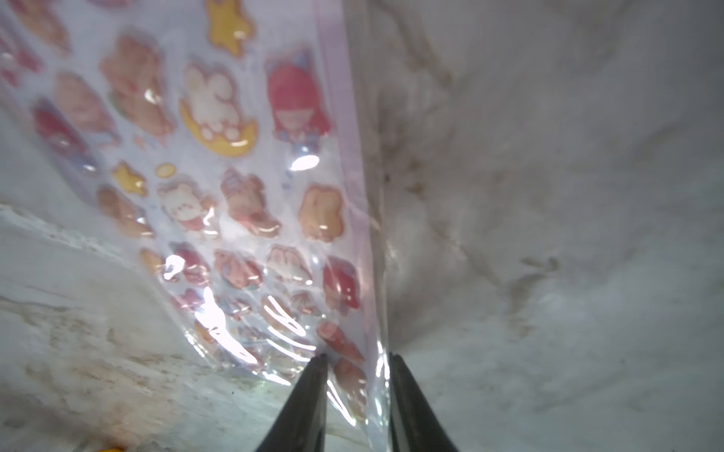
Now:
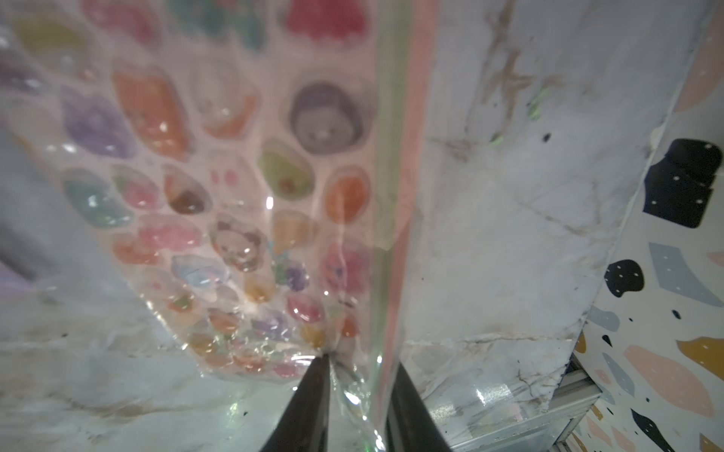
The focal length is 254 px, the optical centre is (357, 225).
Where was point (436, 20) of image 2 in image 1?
out of view
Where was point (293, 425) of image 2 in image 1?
on the gripper
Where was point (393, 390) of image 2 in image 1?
on the gripper
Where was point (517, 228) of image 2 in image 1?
out of view
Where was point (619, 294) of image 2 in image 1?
out of view
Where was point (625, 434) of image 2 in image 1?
out of view
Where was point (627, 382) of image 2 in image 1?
out of view
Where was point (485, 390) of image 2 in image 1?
out of view
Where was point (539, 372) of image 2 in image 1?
out of view
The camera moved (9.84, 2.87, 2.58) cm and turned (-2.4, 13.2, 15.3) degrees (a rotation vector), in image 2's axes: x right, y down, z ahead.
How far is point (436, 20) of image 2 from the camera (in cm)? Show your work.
In image 1: out of view, so can't triangulate
Depth ~ 6.2 cm
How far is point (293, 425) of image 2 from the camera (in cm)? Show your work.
In image 1: it moves with the camera, so can't triangulate
Depth ~ 6.3 cm
